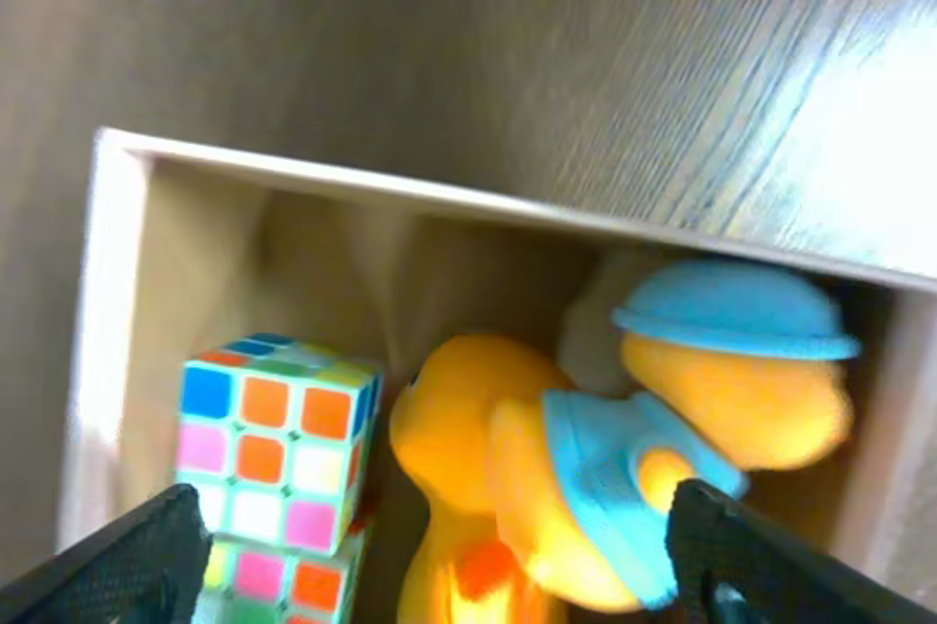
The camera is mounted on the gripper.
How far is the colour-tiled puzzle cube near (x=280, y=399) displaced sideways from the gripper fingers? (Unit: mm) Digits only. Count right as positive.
-50

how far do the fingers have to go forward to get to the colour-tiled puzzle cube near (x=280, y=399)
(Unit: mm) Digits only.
75

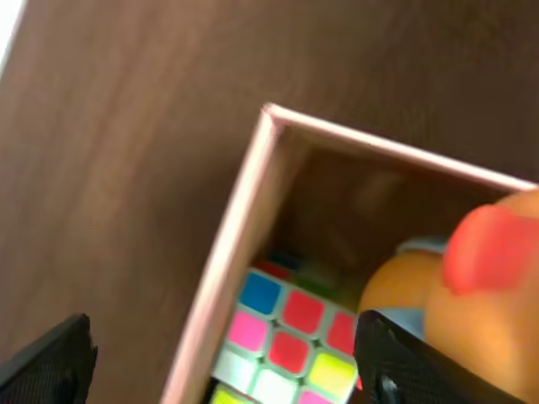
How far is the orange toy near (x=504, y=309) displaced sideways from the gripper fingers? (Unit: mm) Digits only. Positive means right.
53

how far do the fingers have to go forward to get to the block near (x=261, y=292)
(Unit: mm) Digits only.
53

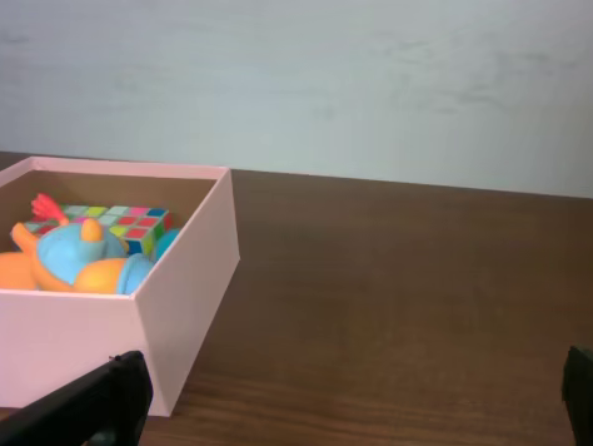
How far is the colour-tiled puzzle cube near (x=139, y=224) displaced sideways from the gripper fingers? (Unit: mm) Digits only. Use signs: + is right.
-185

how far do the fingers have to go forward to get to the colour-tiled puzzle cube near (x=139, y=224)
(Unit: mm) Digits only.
254

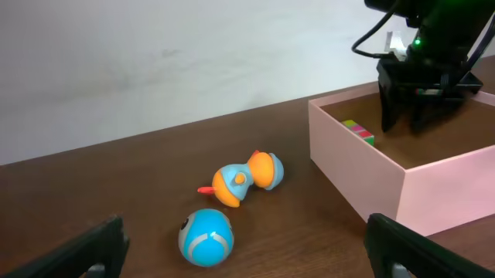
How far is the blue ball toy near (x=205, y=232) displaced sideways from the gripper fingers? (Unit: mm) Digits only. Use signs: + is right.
-42

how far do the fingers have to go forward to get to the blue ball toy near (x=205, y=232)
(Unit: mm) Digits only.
113

